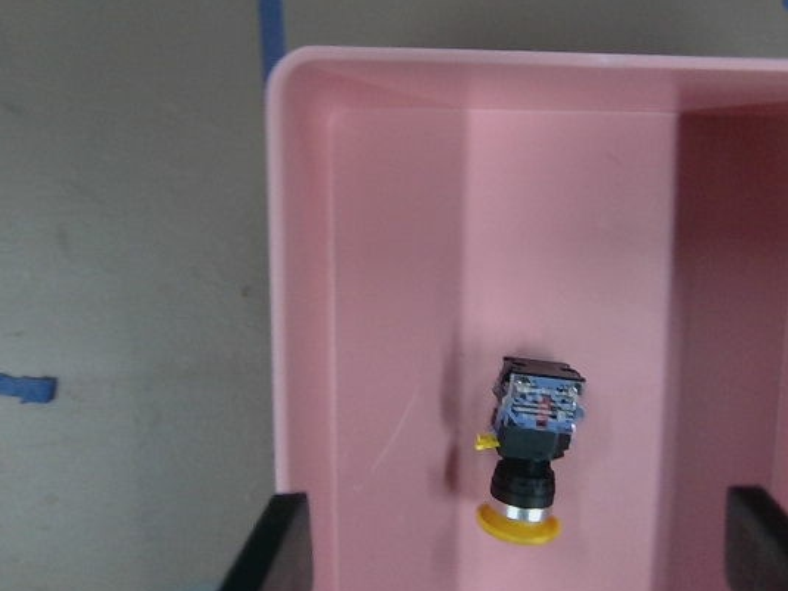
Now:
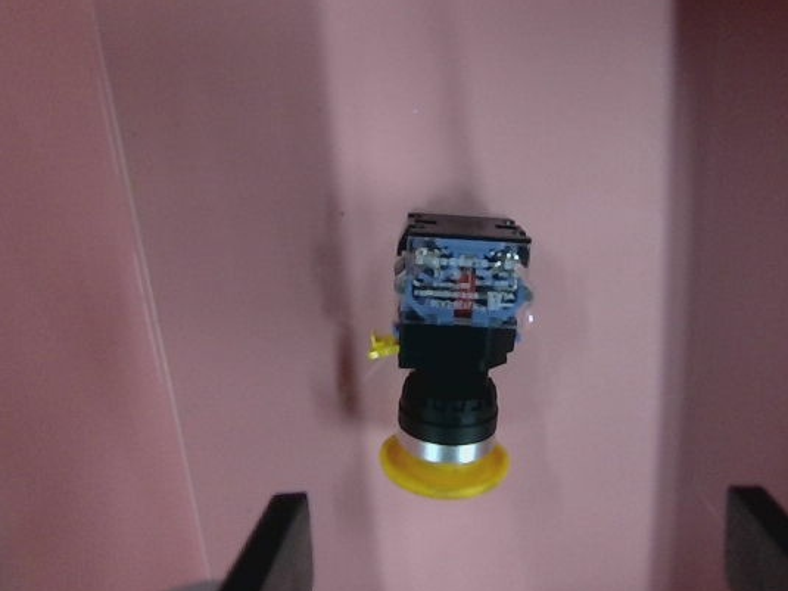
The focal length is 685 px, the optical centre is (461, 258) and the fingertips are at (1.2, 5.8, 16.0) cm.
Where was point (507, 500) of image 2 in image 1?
[554, 554]
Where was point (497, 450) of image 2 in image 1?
[550, 517]
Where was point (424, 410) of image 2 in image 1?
[511, 484]
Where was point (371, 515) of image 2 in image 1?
[457, 563]
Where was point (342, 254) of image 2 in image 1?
[459, 381]
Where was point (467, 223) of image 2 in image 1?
[543, 365]
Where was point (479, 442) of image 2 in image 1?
[544, 508]
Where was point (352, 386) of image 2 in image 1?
[455, 472]
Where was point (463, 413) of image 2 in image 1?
[537, 487]
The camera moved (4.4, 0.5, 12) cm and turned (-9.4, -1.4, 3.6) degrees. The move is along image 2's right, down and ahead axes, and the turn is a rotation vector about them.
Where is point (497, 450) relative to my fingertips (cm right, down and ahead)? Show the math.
Same point in image 1: (550, 517)
Lens distortion: small
Without the rotation = (550, 517) rotated by (9.4, 1.4, -3.6) degrees = (575, 390)
Disparity in x = 575 - 497 = 78 px
Pixels from centre = 575 - 461 = 114 px
Depth = (focal length * move right - pixels from centre * move ahead) / disparity = (685 * 4.4 - 114 * 12) / 78 = (3014 - 1368) / 78 = 1646 / 78 = 21.1 cm
Right of the camera = (x - centre x) * depth / focal length = (497 - 461) * 21.1 / 685 = 1.1 cm
Down from the camera = (y - centre y) * depth / focal length = (450 - 258) * 21.1 / 685 = 5.9 cm
From the fingertips = (right, down, depth) - fingertips = (1.1, 5.9, 21.1) - (1.2, 5.8, 16.0) = (-0.1, 0.1, 5.1) cm
Is that point where the fingertips would close? no
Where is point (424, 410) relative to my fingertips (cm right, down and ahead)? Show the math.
Same point in image 1: (511, 484)
Lens distortion: small
Without the rotation = (511, 484) rotated by (9.4, 1.4, -3.6) degrees = (536, 361)
Disparity in x = 536 - 424 = 112 px
Pixels from centre = 536 - 461 = 75 px
Depth = (focal length * move right - pixels from centre * move ahead) / disparity = (685 * 4.4 - 75 * 12) / 112 = (3014 - 900) / 112 = 2114 / 112 = 18.9 cm
Right of the camera = (x - centre x) * depth / focal length = (424 - 461) * 18.9 / 685 = -1.0 cm
Down from the camera = (y - centre y) * depth / focal length = (410 - 258) * 18.9 / 685 = 4.2 cm
From the fingertips = (right, down, depth) - fingertips = (-1.0, 4.2, 18.9) - (1.2, 5.8, 16.0) = (-2.2, -1.6, 2.9) cm
Is that point where the fingertips would close? no
